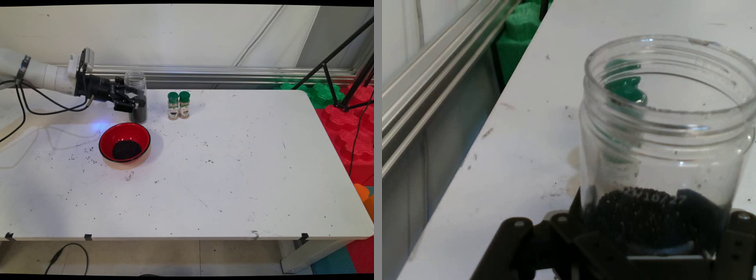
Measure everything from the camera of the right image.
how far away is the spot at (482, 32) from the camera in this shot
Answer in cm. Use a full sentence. Seen from the camera, the spot at (482, 32) lies at a depth of 67.7 centimeters.
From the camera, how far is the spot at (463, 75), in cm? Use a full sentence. The camera sees the spot at (463, 75) at a depth of 61.6 centimeters.
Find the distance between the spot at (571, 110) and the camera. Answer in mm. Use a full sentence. The spot at (571, 110) is at a depth of 429 millimeters.
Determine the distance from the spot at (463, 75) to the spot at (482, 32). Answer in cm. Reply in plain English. Straight-line distance, the spot at (463, 75) to the spot at (482, 32): 11.2 centimeters.
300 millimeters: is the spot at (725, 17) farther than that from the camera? yes
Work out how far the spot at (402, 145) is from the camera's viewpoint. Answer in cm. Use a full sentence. The spot at (402, 145) has a depth from the camera of 46.9 centimeters.
